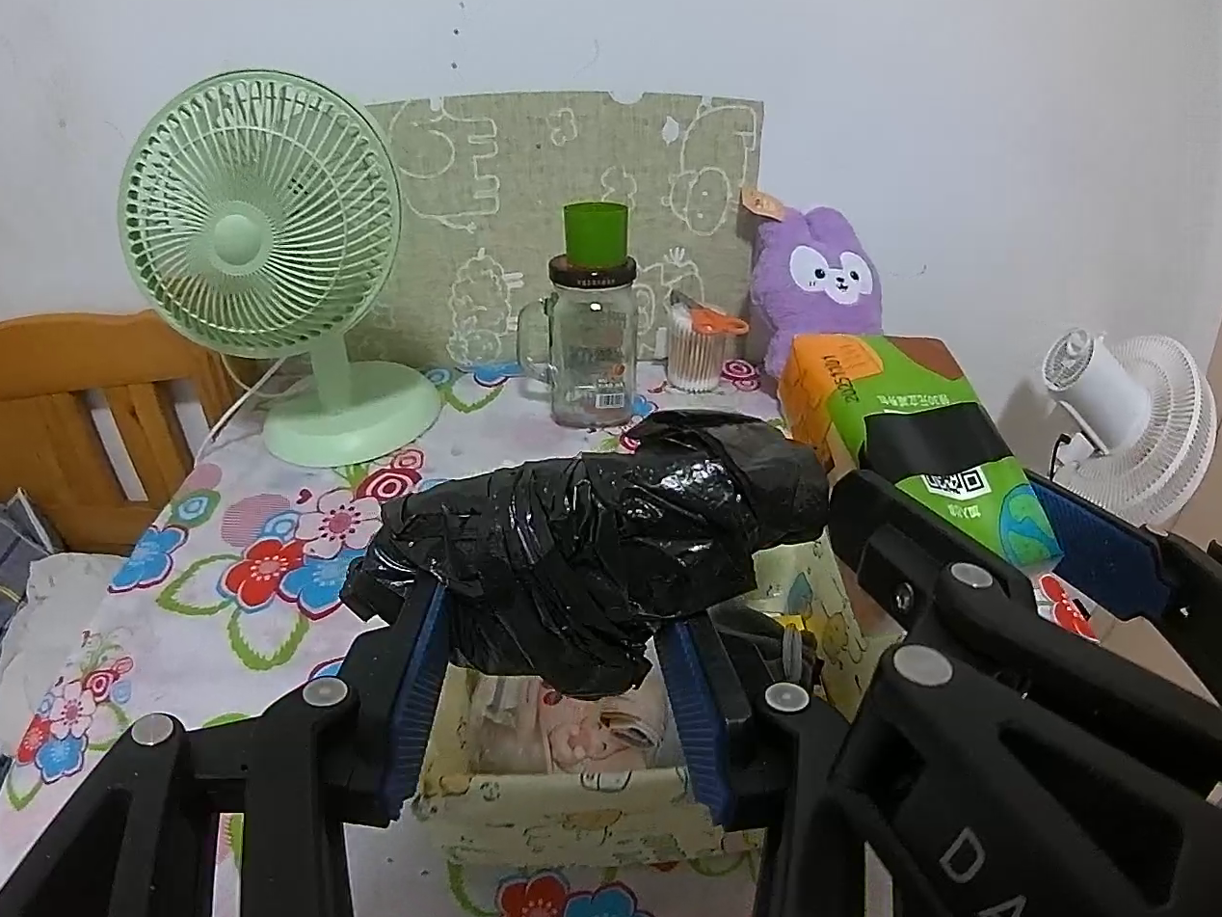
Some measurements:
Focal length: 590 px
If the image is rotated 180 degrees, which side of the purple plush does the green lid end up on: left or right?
Right

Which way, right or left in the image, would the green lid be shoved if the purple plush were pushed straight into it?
Left

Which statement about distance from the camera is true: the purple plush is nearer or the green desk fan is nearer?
The green desk fan is nearer

